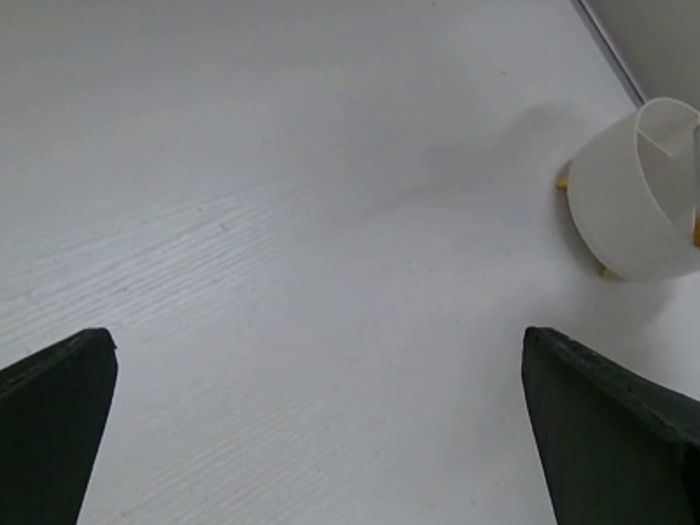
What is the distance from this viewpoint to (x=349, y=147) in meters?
0.524

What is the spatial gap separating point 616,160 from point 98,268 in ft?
1.334

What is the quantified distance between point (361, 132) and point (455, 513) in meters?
0.288

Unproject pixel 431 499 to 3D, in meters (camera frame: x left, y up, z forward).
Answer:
(-0.055, -0.159, 0.459)

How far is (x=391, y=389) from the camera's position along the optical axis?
0.472m

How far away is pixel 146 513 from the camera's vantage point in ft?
1.215

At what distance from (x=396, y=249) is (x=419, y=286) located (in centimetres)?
3.2

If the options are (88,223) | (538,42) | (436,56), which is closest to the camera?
(88,223)

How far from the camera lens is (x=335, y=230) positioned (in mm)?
494

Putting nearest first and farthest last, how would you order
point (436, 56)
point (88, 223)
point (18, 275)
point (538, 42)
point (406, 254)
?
point (18, 275)
point (88, 223)
point (406, 254)
point (436, 56)
point (538, 42)

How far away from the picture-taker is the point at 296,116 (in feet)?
1.674

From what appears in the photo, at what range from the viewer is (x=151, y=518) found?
371 mm

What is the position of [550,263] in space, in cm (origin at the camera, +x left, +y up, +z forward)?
(-17.2, -0.1, 59.0)

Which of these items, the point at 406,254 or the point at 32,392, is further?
the point at 406,254

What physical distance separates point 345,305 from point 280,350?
0.200ft

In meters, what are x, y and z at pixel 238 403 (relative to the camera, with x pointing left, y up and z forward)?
(0.068, -0.086, 0.416)

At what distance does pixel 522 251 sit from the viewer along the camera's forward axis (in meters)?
0.578

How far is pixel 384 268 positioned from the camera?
1.652 ft

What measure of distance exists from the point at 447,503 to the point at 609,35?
1.962 ft

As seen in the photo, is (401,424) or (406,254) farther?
(406,254)

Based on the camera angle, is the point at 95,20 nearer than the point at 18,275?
No

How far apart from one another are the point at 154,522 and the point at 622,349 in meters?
0.419

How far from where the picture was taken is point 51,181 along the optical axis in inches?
15.97
